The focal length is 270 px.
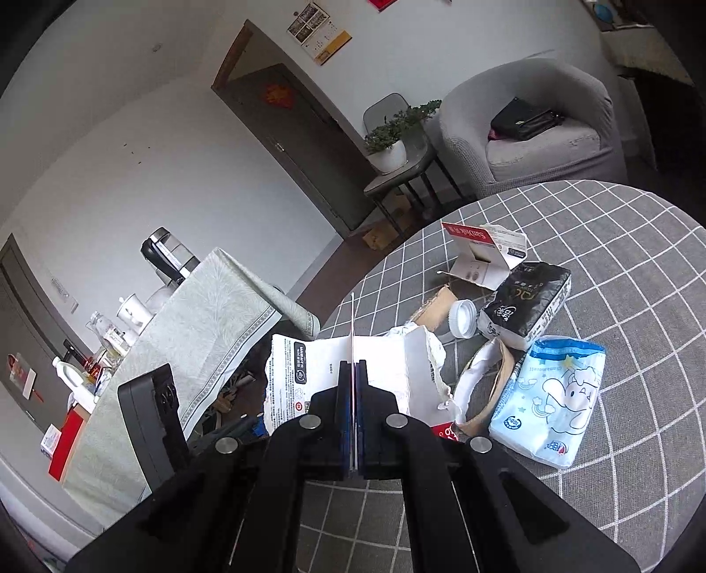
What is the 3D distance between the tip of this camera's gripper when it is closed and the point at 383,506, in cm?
10.6

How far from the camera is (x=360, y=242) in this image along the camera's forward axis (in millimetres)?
2224

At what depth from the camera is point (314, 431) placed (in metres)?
0.075

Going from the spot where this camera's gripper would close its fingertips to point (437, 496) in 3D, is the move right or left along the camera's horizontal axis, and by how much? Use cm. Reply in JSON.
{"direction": "right", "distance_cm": 1.8}

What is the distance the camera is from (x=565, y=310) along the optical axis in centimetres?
15.5

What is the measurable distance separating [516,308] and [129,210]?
2211 mm

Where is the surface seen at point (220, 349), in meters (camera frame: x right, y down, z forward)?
(-0.375, 0.150, 0.699)

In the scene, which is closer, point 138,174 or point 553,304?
point 553,304

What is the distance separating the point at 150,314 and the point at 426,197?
5.698 ft

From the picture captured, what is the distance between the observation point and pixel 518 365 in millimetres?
147

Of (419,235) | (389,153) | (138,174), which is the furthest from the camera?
(138,174)

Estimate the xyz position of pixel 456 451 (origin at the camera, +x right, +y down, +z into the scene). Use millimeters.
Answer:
(32, 47, 68)

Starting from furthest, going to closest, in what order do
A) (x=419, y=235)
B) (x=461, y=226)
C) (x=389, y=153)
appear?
1. (x=389, y=153)
2. (x=419, y=235)
3. (x=461, y=226)

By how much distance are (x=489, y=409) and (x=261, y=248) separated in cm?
215.3

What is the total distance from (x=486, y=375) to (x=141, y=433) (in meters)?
0.227

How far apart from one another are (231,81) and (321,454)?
9.733 ft

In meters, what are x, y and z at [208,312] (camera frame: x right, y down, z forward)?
(-0.403, 0.043, 0.685)

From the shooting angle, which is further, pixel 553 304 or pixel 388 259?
pixel 388 259

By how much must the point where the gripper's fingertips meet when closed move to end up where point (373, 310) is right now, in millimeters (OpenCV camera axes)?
(25, -20, 198)

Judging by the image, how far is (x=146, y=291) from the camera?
149.0 centimetres

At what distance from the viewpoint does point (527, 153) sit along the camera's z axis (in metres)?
0.702

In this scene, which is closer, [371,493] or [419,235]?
[371,493]

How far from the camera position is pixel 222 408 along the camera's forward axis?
155.2cm

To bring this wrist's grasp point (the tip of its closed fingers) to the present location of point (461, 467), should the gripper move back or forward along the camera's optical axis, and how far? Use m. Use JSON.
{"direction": "back", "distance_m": 0.066}

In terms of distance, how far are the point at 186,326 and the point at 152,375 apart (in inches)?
24.41

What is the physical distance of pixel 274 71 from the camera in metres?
2.038

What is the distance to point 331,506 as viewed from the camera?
0.529ft
